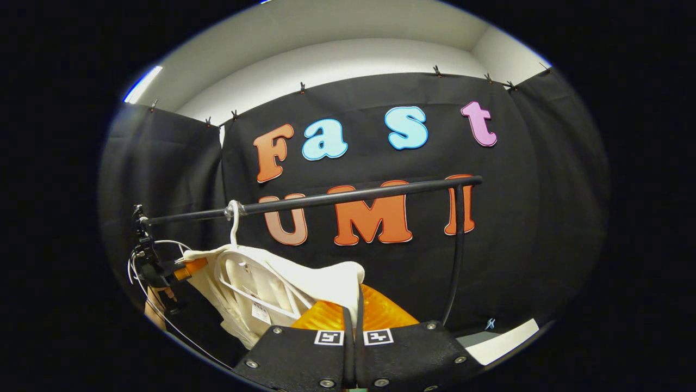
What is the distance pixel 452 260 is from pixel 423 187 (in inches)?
27.05

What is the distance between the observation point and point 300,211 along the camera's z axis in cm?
85.5

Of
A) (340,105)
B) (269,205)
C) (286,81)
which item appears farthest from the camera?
(286,81)

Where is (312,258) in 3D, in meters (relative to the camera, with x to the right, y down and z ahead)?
(-0.200, 0.357, 0.866)

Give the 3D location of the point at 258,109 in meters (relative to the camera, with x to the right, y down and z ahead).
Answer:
(-0.634, -0.705, 0.924)

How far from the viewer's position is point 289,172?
87.0 centimetres

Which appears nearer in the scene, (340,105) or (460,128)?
(460,128)

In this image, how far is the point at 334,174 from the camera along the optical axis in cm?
80.4

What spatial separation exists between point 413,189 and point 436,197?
52.8 centimetres

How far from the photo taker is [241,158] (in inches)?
38.10

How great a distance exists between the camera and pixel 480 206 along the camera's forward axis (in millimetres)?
671

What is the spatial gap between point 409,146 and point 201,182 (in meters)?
1.305

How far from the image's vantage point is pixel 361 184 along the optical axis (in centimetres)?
77.6

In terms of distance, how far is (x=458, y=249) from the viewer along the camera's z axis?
305 millimetres

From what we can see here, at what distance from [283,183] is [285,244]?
38.8cm

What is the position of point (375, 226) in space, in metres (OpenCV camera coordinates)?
(0.118, 0.137, 0.781)

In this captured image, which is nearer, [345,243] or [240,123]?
[345,243]

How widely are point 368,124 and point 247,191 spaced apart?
835mm

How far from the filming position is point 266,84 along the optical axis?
93.6cm

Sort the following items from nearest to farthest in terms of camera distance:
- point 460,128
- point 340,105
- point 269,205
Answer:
point 269,205
point 460,128
point 340,105

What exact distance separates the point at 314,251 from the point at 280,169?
533mm

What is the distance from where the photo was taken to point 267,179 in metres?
0.912

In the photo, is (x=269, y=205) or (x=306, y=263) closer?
(x=269, y=205)
